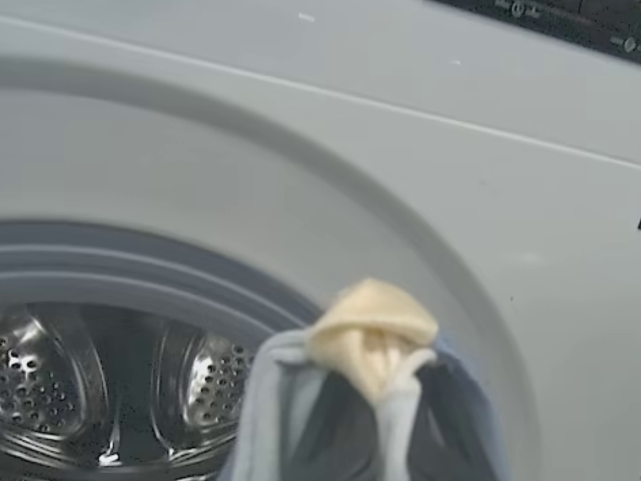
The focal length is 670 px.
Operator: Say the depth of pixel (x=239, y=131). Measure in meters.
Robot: 0.240
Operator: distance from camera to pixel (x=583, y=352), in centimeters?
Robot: 30.7
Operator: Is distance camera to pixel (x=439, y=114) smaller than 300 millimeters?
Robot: Yes.
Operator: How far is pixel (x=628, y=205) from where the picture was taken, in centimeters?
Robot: 28.0
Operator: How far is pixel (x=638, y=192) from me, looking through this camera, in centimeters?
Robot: 28.0
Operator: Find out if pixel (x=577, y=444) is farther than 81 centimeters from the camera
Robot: No.
